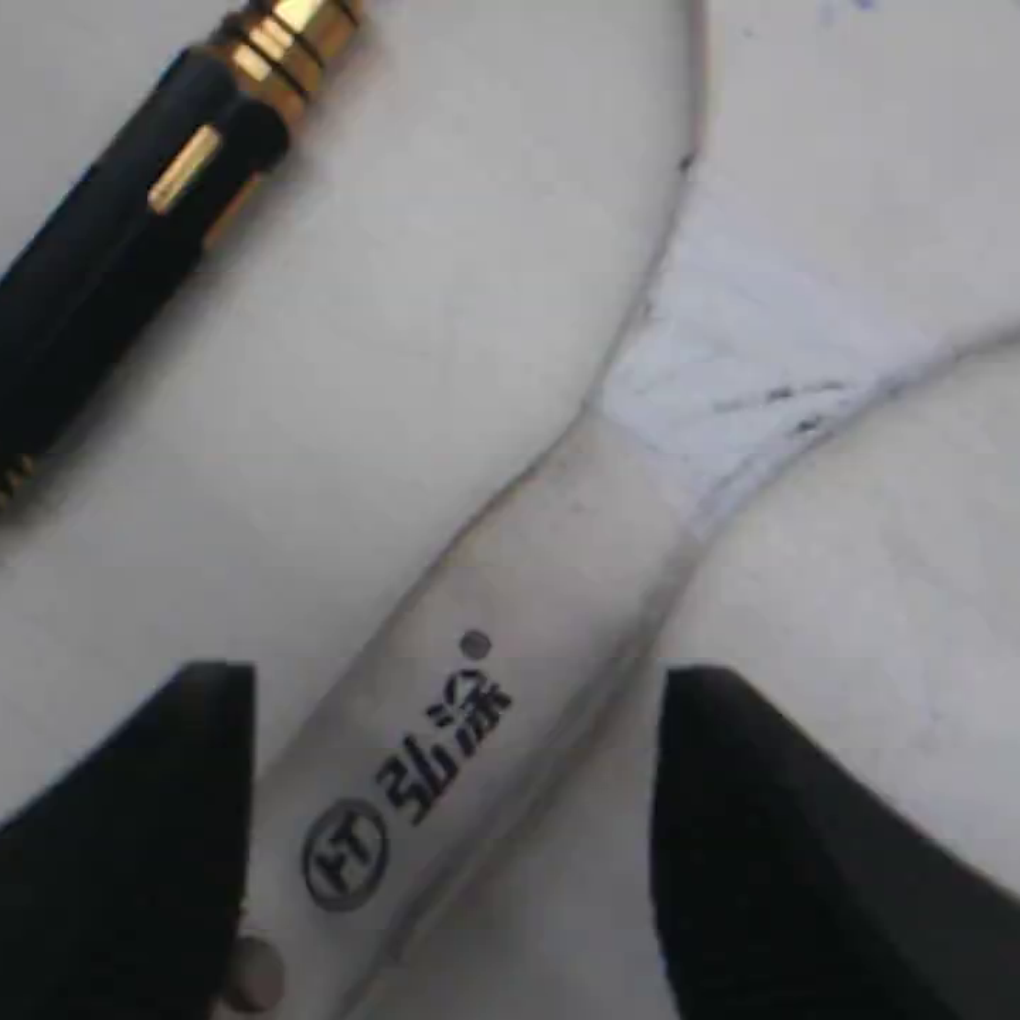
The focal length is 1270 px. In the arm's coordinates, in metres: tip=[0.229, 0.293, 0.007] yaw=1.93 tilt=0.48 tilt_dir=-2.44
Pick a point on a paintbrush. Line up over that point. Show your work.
Paintbrush: pixel (543, 568)
Going straight down, the gripper lands at: (489, 726)
Offset right in the image ≈ 0.005 m
Offset up in the image ≈ 0.018 m
Image right, in the arm's axes = (cos(yaw), sin(yaw)) = (cos(1.93), sin(1.93)) = (-0.352, 0.936)
Image up, in the arm's axes = (-sin(yaw), cos(yaw)) = (-0.936, -0.352)
Move = offset right × image right + offset up × image up = 0.005 × (-0.352, 0.936) + 0.018 × (-0.936, -0.352) = (-0.019, -0.002) m
New position = tip + move = (0.229, 0.293) + (-0.019, -0.002) = (0.210, 0.291) m
Distance to move = √((-0.019)² + (-0.002)²) = 0.019 m
Lined up before moving (within 0.02 m)? 0.019 < 0.02, so yes
